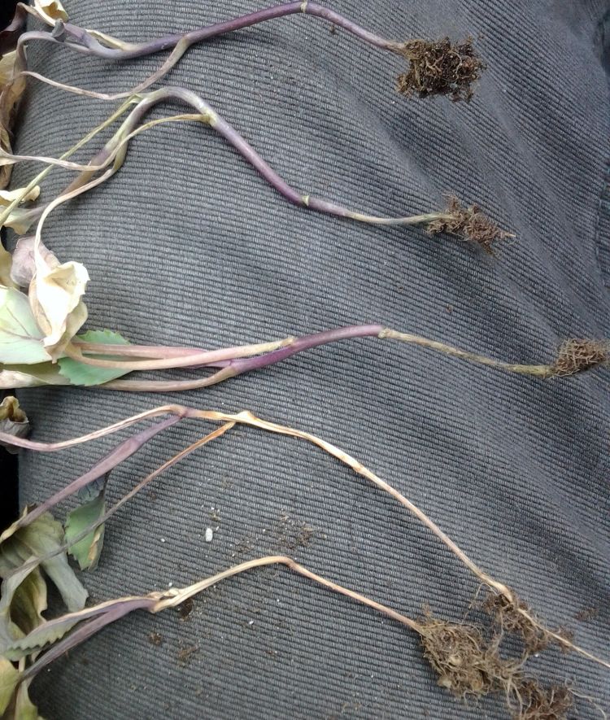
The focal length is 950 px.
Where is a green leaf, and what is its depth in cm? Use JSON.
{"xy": [93, 538], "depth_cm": 23.7}
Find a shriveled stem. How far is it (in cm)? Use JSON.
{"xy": [275, 356], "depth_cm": 23.8}
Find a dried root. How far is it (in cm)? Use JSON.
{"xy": [467, 659], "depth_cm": 22.9}
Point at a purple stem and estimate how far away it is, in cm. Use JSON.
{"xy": [238, 146], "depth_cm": 24.2}
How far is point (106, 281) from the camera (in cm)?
24.6
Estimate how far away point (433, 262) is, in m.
0.255
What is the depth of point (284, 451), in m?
0.239
